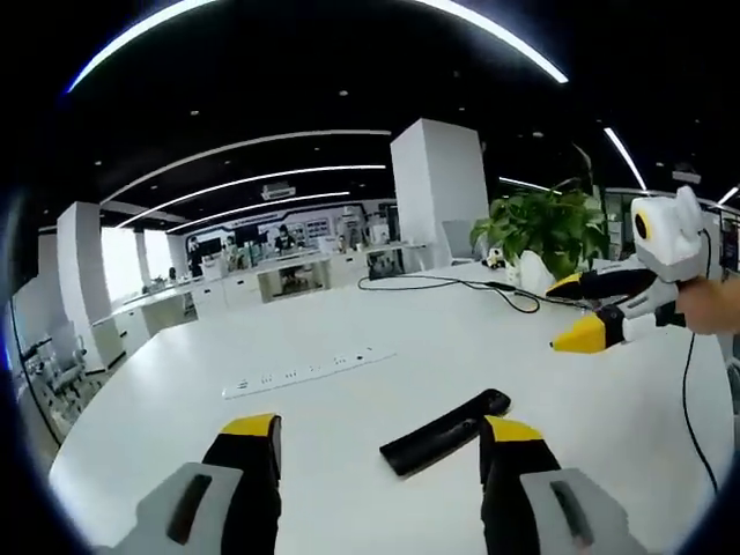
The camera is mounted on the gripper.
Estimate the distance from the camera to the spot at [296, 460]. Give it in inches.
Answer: 7.7
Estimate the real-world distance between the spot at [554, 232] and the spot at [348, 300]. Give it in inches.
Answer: 24.1
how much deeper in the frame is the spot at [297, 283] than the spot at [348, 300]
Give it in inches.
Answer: 120.1
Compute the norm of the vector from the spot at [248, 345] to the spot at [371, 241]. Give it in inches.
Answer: 114.6
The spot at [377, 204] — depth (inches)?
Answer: 185.5
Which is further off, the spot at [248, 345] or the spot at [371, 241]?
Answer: spot at [371, 241]
